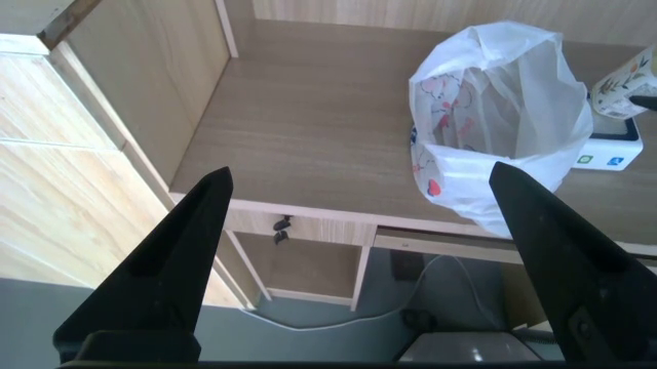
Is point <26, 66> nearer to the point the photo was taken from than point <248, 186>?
Yes.
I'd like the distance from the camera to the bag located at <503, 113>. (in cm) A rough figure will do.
58 centimeters from the camera.
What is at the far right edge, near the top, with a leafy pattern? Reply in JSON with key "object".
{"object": "cup"}
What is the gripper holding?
Nothing
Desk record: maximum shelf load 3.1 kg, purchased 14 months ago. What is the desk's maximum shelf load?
3.1 kg
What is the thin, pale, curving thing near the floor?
A cable
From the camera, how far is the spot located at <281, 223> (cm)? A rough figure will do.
Roughly 54 centimeters.
